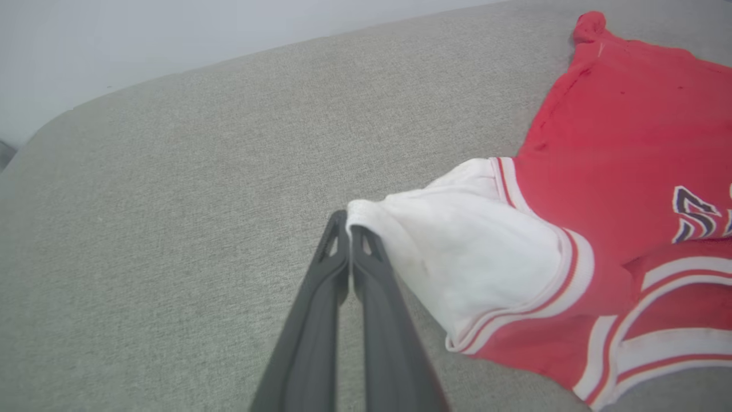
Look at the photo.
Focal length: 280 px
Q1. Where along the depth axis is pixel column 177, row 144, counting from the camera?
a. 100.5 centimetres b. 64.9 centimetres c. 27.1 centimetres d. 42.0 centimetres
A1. c.

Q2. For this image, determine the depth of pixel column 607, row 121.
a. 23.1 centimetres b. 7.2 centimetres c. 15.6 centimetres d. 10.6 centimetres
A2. a.

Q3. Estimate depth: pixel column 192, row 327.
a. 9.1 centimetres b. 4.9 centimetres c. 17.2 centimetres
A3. c.

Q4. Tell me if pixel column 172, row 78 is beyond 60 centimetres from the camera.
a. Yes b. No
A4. b.

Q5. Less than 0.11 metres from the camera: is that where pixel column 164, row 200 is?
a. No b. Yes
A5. a.

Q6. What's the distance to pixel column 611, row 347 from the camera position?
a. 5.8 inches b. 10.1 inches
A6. a.

